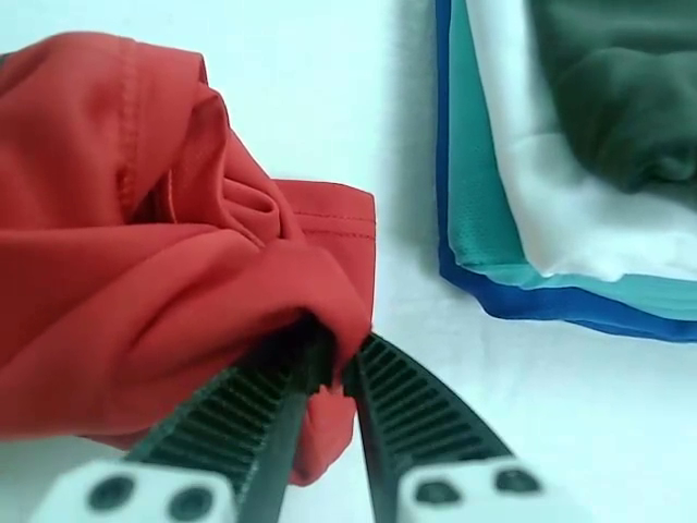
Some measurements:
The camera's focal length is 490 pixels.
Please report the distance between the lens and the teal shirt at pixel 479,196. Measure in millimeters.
Roughly 143 millimeters.
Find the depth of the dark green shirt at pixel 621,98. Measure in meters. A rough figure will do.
Roughly 0.11 meters.
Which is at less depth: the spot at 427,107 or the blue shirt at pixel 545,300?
I'd say the blue shirt at pixel 545,300.
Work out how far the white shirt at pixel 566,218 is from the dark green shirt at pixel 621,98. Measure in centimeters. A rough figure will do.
I get 3 centimeters.
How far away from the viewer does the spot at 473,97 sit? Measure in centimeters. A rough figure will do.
The camera is 15 centimeters from the spot at 473,97.
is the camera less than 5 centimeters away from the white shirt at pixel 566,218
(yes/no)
No.
